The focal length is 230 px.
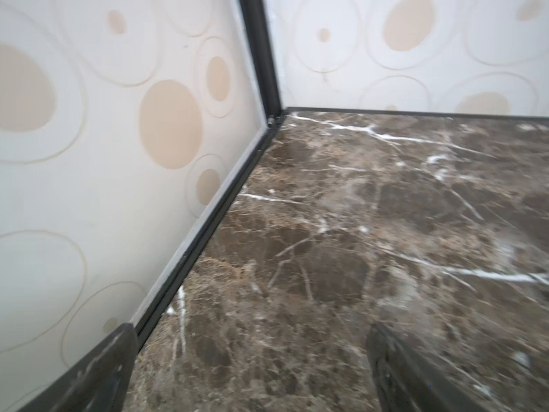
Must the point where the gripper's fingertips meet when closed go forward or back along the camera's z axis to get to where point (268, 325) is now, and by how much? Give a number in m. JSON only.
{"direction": "forward", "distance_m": 0.128}

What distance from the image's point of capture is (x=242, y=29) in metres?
0.367

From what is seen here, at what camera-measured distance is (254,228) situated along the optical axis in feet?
0.960

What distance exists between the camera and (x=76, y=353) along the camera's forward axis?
9.22 inches

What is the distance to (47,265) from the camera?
0.640ft

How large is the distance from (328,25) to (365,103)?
0.131 meters

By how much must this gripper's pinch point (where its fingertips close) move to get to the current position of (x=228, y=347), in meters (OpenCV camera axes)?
(-0.035, 0.076, 0.122)

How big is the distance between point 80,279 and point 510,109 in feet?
1.871

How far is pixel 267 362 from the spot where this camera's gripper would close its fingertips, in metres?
0.136

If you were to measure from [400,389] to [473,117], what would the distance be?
378 millimetres

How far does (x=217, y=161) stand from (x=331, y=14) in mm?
264

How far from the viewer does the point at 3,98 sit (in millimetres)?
151

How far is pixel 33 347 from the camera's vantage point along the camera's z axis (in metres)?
0.198

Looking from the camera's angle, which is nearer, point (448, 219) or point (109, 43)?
point (109, 43)

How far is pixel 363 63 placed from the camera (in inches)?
14.72

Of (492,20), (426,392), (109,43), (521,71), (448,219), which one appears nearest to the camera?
(426,392)

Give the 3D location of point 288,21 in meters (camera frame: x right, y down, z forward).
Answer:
(0.019, -0.274, 0.369)

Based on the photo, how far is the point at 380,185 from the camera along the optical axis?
0.296 m

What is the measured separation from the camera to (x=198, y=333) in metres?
0.228

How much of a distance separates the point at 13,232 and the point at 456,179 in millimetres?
437

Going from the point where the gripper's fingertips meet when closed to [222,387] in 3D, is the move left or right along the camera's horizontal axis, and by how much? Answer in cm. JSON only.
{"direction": "left", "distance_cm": 3.7}

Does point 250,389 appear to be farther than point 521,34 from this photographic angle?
No

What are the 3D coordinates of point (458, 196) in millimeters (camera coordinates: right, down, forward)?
(195, -10, 269)

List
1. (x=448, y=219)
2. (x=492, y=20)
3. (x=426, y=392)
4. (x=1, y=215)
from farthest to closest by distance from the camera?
1. (x=492, y=20)
2. (x=448, y=219)
3. (x=1, y=215)
4. (x=426, y=392)

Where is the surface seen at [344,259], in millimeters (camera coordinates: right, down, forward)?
(71, 52, 248)

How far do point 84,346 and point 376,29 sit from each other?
0.532 meters
